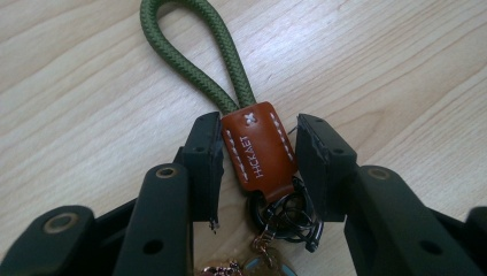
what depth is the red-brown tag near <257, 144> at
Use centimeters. 10 cm
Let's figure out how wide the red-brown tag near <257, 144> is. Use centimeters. 2 cm
